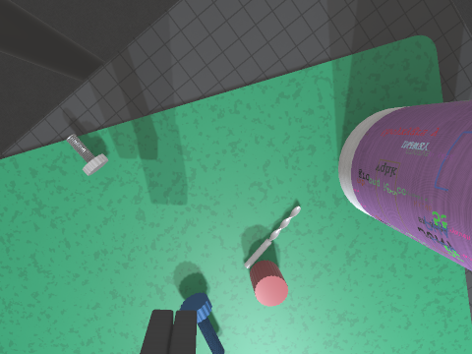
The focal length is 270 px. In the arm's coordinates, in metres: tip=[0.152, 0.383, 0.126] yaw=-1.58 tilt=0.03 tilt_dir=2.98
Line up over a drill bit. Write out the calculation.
Drill bit: at (270, 239)
Where the gripper would land: (183, 263)
Gap right in the picture: about 0.054 m
Gap up in the picture: about 0.020 m
Picture right, in the arm's axes = (cos(yaw), sin(yaw)) = (cos(-1.58), sin(-1.58)) = (-0.009, -1.000)
Picture up, in the arm's axes = (-sin(yaw), cos(yaw)) = (1.000, -0.009)
Move = gap right * picture right + gap up * picture up = 0.054 * (-0.009, -1.000) + 0.020 * (1.000, -0.009) = (0.020, -0.054) m
Goal = tip + move = (0.152, 0.383) + (0.020, -0.054) = (0.172, 0.329) m
Distance to move = sqrt(0.020^2 + (-0.054)^2) = 0.058 m
Already lined up (within 0.02 m)? 0.058 >= 0.02, so no
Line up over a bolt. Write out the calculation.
Bolt: at (204, 310)
Where the gripper would land: (183, 263)
Gap right in the picture: about 0.014 m
Gap up in the picture: about -0.021 m
Picture right, in the arm's axes = (cos(yaw), sin(yaw)) = (cos(-1.58), sin(-1.58)) = (-0.009, -1.000)
Picture up, in the arm's axes = (-sin(yaw), cos(yaw)) = (1.000, -0.009)
Move = gap right * picture right + gap up * picture up = 0.014 * (-0.009, -1.000) + (-0.021) * (1.000, -0.009) = (-0.021, -0.014) m
Goal = tip + move = (0.152, 0.383) + (-0.021, -0.014) = (0.131, 0.369) m
Distance to move = sqrt((-0.021)^2 + (-0.014)^2) = 0.025 m
Already lined up (within 0.02 m)? 0.025 >= 0.02, so no
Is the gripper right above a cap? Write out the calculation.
Cap: at (268, 283)
Where the gripper would land: (183, 263)
Gap right in the picture: about 0.051 m
Gap up in the picture: about -0.001 m
Picture right, in the arm's axes = (cos(yaw), sin(yaw)) = (cos(-1.58), sin(-1.58)) = (-0.009, -1.000)
Picture up, in the arm's axes = (-sin(yaw), cos(yaw)) = (1.000, -0.009)
Move = gap right * picture right + gap up * picture up = 0.051 * (-0.009, -1.000) + (-0.001) * (1.000, -0.009) = (-0.001, -0.051) m
Goal = tip + move = (0.152, 0.383) + (-0.001, -0.051) = (0.151, 0.332) m
Distance to move = sqrt((-0.001)^2 + (-0.051)^2) = 0.051 m
Lined up (within 0.02 m)? 0.051 >= 0.02, so no
